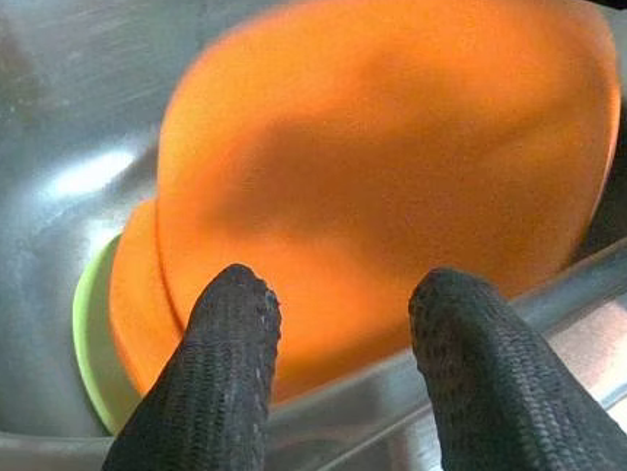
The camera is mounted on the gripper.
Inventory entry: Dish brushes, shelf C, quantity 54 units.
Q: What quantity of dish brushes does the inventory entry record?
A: The inventory entry records 54 units of dish brushes.
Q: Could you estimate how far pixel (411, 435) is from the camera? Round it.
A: approx. 11 cm
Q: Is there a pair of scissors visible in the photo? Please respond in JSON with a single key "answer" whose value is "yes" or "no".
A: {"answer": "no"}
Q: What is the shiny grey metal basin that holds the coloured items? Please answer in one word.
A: Sink
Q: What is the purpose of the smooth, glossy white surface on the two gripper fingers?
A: The fingers are dark and textured.
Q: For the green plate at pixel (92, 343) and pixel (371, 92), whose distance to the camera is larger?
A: the green plate at pixel (92, 343)
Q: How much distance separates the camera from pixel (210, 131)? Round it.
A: approx. 29 cm
